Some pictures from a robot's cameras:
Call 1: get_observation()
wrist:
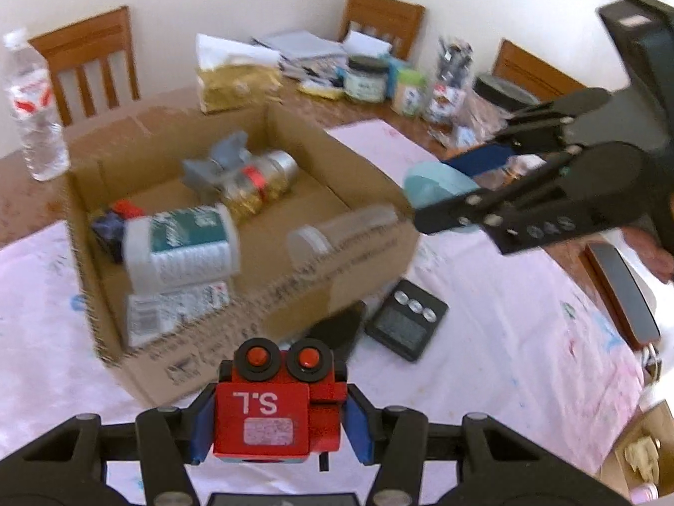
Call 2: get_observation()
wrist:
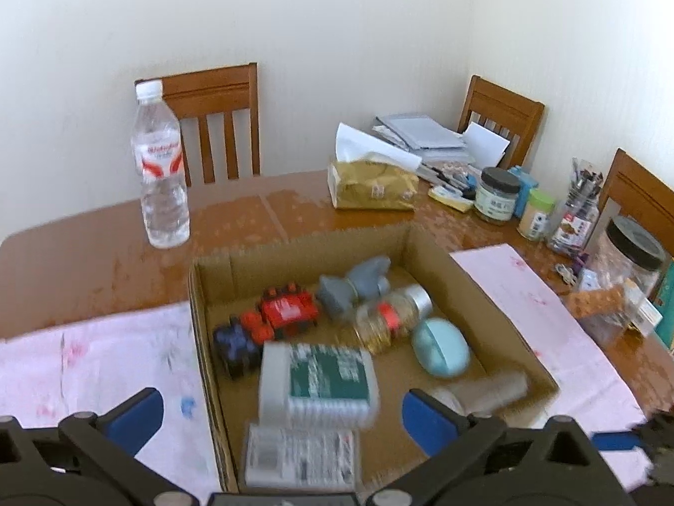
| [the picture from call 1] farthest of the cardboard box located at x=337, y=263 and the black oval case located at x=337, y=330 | the black oval case |
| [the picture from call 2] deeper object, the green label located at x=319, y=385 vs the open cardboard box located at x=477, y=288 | the open cardboard box |
